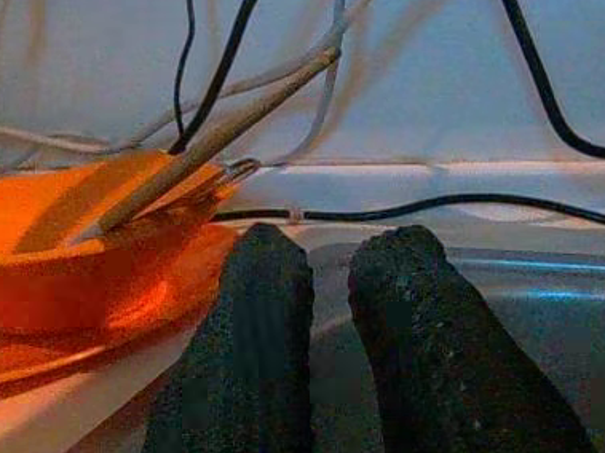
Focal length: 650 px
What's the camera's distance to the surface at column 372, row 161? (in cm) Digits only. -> 42.4
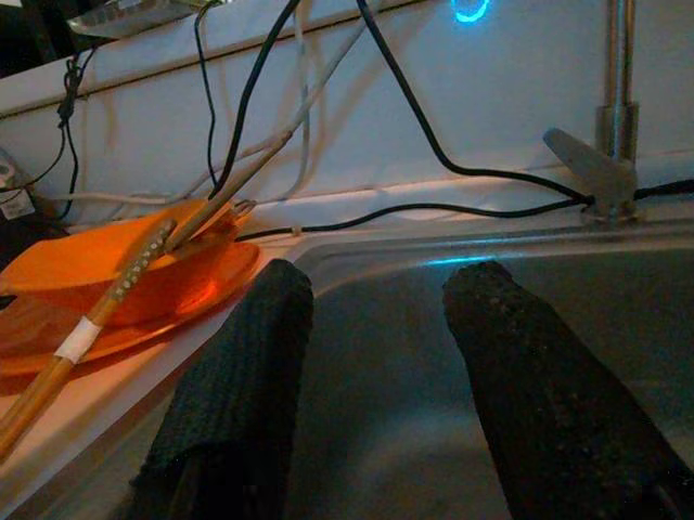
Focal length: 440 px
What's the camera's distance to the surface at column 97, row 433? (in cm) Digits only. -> 20.8
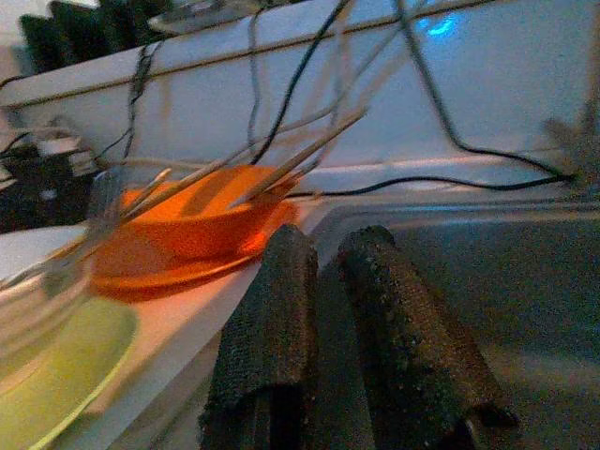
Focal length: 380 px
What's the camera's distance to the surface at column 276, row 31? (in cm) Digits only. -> 43.6
